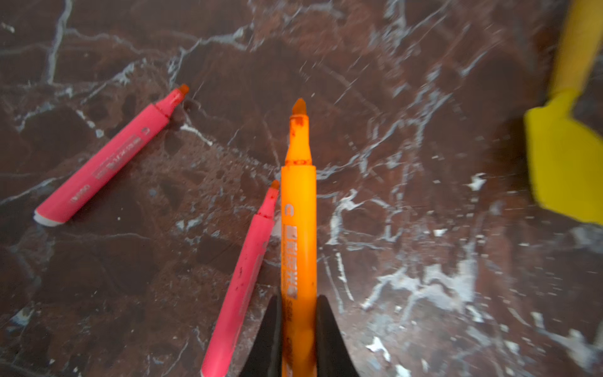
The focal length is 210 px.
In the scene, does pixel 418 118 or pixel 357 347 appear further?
pixel 418 118

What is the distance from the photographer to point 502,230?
6.38 inches

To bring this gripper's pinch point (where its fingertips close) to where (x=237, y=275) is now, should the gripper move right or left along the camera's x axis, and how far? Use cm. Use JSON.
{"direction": "left", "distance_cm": 3.9}

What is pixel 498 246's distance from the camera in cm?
16.0

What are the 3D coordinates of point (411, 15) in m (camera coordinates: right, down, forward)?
(0.099, -0.143, 0.188)

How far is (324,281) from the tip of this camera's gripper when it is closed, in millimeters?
59

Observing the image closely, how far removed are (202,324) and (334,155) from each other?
5.66 inches

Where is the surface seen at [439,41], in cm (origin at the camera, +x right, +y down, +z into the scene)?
(12.2, -11.9, 18.5)

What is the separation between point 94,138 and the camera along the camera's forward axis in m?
0.155

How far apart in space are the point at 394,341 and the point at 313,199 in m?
0.127

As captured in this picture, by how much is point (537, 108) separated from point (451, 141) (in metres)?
0.073

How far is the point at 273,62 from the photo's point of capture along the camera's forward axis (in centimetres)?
17.3

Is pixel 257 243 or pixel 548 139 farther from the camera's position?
pixel 548 139

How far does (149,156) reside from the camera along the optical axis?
0.510ft

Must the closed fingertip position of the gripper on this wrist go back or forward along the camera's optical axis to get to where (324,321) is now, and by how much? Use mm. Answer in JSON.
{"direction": "back", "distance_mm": 21}

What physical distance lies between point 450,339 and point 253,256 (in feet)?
0.484

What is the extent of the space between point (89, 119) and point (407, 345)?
0.902ft

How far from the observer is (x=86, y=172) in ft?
0.452

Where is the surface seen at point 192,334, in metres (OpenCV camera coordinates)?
(-0.072, 0.091, 0.140)

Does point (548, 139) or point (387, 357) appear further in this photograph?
point (548, 139)

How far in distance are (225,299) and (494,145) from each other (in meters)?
0.232

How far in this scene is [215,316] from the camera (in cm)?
14.2

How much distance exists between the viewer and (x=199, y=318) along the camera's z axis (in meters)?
0.141

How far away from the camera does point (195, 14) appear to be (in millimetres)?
175

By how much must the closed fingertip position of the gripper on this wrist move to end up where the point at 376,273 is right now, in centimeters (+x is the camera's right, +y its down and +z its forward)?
(5.5, 0.7, 5.8)
